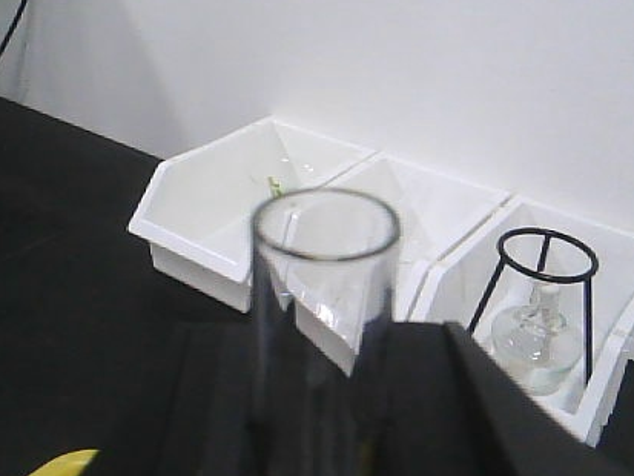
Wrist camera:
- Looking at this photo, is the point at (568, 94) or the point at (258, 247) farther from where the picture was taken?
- the point at (568, 94)
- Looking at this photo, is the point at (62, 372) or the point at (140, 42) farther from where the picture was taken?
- the point at (140, 42)
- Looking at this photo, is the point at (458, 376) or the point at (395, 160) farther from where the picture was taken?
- the point at (395, 160)
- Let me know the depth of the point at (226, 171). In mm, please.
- approximately 861 millimetres
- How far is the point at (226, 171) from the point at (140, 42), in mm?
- approximately 271 millimetres
